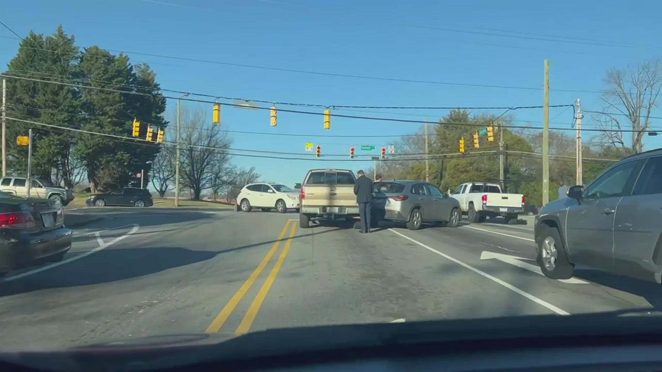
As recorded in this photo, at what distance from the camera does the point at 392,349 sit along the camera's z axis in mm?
3289

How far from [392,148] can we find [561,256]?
40325 mm

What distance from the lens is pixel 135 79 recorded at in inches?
2425

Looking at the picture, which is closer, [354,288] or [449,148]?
[354,288]

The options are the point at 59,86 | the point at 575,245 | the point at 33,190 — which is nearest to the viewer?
the point at 575,245

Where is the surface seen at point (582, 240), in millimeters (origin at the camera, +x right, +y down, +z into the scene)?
(3412, 740, 7758)

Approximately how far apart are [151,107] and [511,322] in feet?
206

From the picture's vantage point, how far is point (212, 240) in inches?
599

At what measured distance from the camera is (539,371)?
2.94 metres

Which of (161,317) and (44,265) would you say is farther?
(44,265)

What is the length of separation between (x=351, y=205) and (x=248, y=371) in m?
14.3

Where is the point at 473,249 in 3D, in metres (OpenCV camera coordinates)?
(3.32, 1.48, 13.30)

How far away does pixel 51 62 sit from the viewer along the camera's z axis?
5316 centimetres

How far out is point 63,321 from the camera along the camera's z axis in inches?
256

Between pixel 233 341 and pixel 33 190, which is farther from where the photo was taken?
pixel 33 190

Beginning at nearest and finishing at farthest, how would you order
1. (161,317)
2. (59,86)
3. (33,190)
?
(161,317) → (33,190) → (59,86)

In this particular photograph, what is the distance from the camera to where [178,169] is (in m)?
50.3

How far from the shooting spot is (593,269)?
33.3ft

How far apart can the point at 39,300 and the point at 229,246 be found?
6.46 meters

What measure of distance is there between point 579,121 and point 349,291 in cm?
3226

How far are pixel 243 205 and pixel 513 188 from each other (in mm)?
32497

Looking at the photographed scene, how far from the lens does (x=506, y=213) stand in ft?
77.4

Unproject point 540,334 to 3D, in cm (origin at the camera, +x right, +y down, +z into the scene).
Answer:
(130, 92, 354)
